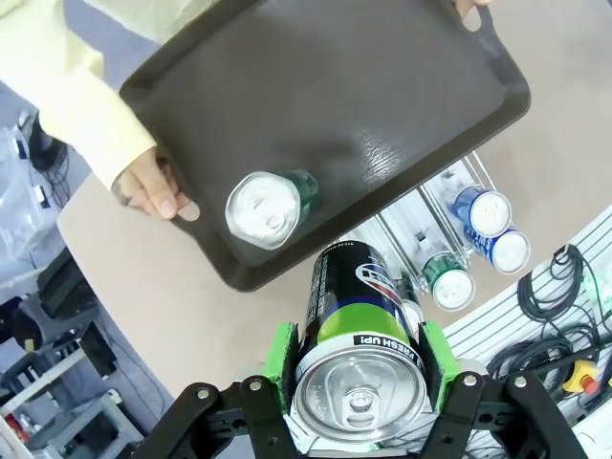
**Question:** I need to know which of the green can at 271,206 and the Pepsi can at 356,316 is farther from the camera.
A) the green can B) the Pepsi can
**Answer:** A)

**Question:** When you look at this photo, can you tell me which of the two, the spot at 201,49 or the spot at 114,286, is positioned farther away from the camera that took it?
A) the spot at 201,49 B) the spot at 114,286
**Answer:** B)

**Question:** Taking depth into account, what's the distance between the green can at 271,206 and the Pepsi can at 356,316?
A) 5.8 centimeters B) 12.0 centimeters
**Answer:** B)

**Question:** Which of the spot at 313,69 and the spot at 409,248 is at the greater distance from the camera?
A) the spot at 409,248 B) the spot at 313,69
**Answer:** A)

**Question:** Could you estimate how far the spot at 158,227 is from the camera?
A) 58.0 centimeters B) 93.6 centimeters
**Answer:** A)

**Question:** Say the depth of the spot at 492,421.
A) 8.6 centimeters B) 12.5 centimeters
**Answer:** A)

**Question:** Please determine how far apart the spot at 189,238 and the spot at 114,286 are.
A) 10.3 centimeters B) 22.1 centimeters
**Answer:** B)

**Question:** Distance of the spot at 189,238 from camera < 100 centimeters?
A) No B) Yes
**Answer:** B)

